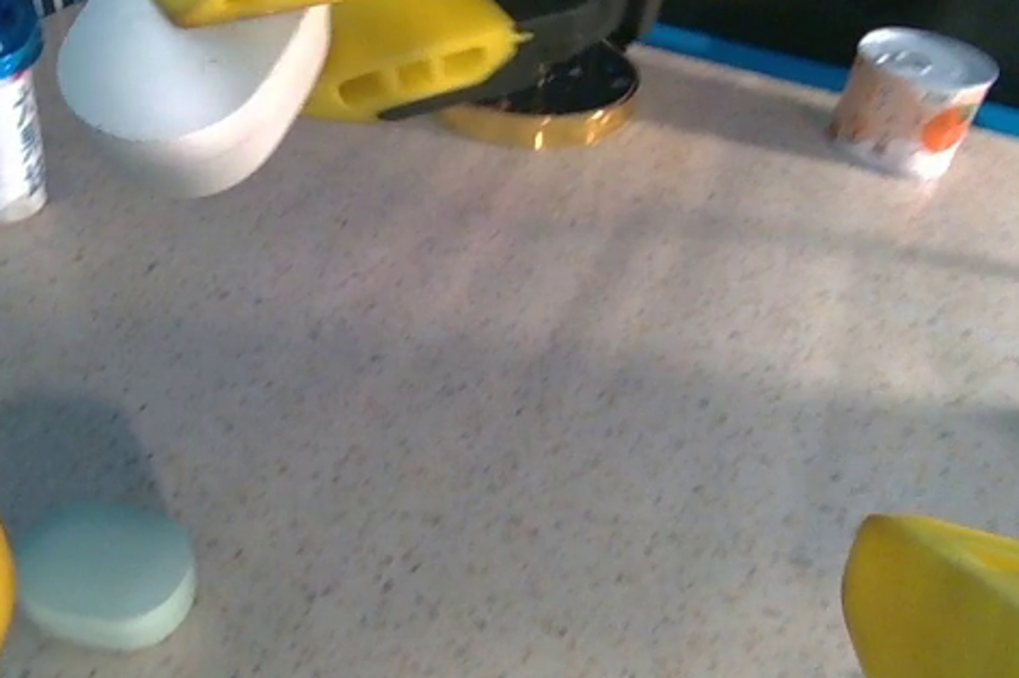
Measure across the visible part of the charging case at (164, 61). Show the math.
Real size ≈ 4.3 cm
Endpoints: (78, 18), (292, 125)
Size in pixels = √((292 − 78)² + (125 − 18)²) = 239 px
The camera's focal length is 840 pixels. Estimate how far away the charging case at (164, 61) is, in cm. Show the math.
Depth = focal length × real size ÷ size in pixels = 840 × 4.3 ÷ 239 = 15.1 cm
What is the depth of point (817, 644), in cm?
28.0
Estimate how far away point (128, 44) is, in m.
0.147
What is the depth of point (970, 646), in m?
0.077
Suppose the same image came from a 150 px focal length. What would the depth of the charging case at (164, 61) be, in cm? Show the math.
Depth = focal length × real size ÷ size in pixels = 150 × 4.3 ÷ 239 = 2.7 cm
